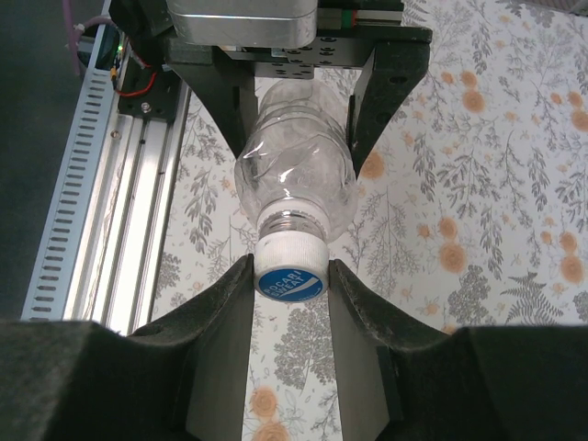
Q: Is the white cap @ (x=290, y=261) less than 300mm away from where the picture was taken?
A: Yes.
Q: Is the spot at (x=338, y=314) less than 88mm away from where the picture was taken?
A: No.
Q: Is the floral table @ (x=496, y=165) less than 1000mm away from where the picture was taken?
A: Yes.
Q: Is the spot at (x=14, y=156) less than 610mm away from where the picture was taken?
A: Yes.
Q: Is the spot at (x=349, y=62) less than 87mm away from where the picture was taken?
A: No.
